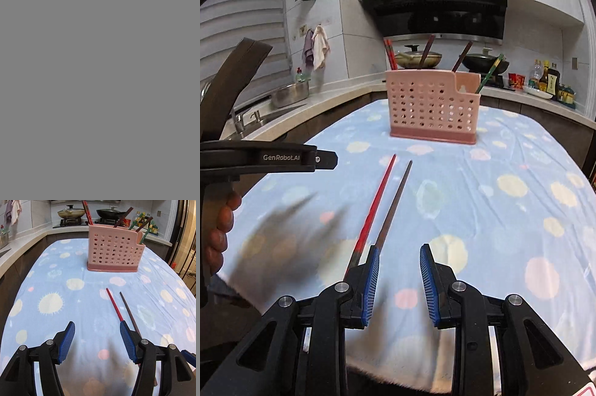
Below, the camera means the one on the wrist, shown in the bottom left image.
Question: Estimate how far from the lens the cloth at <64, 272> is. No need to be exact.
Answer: 0.29 metres

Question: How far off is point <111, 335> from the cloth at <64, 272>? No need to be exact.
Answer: 0.23 metres

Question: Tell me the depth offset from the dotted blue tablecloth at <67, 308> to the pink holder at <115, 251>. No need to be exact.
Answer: 0.06 metres

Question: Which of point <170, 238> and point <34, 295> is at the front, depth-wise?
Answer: point <34, 295>

